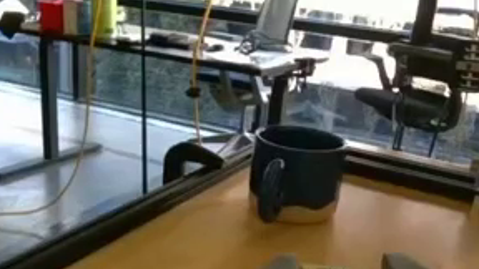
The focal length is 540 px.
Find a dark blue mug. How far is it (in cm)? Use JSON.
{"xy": [296, 165], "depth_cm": 56.7}
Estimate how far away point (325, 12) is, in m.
3.260
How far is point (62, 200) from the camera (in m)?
2.727
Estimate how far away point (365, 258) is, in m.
0.544
